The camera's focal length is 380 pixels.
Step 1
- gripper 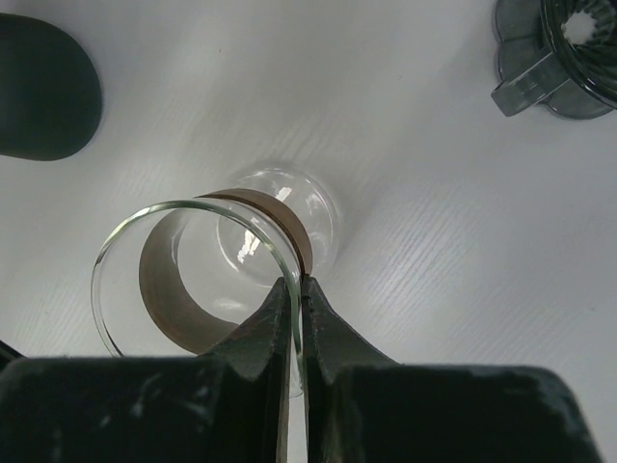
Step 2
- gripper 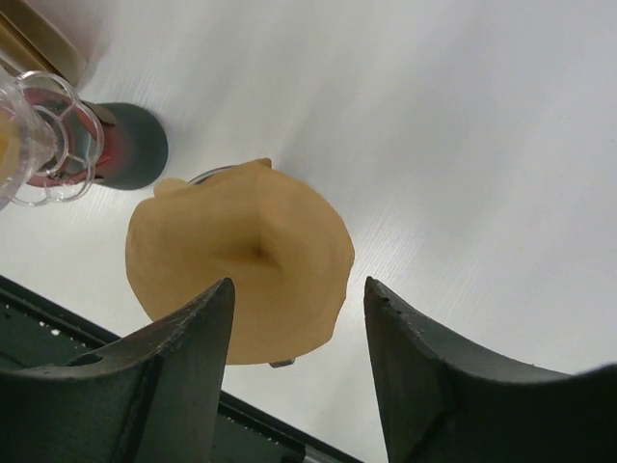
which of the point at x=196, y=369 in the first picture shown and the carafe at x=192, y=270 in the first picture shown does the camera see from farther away The carafe at x=192, y=270 in the first picture shown, I'd say.
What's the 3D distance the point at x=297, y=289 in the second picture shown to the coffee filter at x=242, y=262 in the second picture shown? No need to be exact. Straight line: 3 centimetres.
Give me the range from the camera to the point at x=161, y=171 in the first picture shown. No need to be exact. Roughly 26 centimetres.
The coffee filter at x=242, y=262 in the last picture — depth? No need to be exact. About 17 centimetres.
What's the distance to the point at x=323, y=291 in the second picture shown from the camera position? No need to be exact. I'd estimate 17 centimetres.
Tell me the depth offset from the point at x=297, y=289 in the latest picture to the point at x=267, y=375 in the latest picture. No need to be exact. By about 28 centimetres.
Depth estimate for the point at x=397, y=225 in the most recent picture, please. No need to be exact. 41 centimetres.
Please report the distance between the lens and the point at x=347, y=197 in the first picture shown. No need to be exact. 25 centimetres or so.
